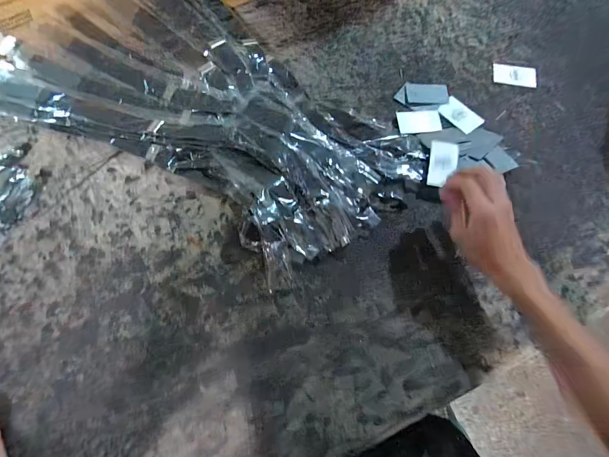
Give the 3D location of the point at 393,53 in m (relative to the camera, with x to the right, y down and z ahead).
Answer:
(0.161, -0.316, 0.559)

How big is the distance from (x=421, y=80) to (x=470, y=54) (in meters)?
0.112

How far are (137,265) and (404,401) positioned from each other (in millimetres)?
414

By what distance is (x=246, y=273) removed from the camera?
1.484 ft

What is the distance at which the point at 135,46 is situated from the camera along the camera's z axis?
539mm

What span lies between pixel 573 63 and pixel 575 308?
16.23 inches

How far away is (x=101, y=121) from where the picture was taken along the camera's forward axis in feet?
1.705

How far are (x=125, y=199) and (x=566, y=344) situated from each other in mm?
622

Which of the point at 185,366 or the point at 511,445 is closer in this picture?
the point at 185,366

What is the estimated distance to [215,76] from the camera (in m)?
0.496

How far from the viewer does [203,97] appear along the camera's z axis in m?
0.490

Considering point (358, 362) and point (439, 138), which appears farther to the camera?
point (439, 138)

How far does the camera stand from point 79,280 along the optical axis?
0.455 meters

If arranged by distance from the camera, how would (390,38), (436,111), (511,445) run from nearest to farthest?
(436,111) → (390,38) → (511,445)

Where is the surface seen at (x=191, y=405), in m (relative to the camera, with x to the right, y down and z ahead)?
(-0.145, 0.228, 0.401)

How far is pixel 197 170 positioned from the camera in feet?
1.609

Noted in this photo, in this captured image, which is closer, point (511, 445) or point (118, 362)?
point (118, 362)

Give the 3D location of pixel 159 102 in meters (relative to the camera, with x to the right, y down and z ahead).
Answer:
(-0.239, -0.209, 0.513)

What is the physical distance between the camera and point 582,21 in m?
0.557

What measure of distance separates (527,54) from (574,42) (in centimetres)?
7.9

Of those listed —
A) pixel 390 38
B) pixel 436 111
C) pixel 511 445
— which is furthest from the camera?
pixel 511 445

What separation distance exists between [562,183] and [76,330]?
0.737m

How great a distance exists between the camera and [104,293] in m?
0.447
